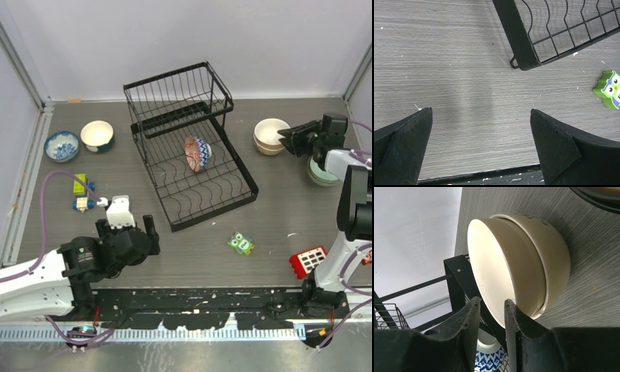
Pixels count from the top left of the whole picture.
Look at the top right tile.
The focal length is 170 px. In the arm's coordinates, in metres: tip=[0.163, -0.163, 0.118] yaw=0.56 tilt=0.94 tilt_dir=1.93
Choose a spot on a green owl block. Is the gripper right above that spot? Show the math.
Green owl block: at (615, 89)
Spot straight below the gripper: (462, 108)
Offset right in the image ≈ 0.272 m
Offset up in the image ≈ 0.033 m
Image right, in the arm's axes = (cos(yaw), sin(yaw)) = (cos(0.56), sin(0.56)) = (0.847, 0.531)
Image up, in the arm's axes = (-sin(yaw), cos(yaw)) = (-0.531, 0.847)
Move = offset right * image right + offset up * image up = 0.272 * (0.847, 0.531) + 0.033 * (-0.531, 0.847) = (0.213, 0.172) m
New position = tip + move = (0.163, -0.163) + (0.213, 0.172) = (0.376, 0.009) m
Length of the move = sqrt(0.213^2 + 0.172^2) = 0.274 m
Lined up (within 0.02 m)? 0.274 >= 0.02, so no
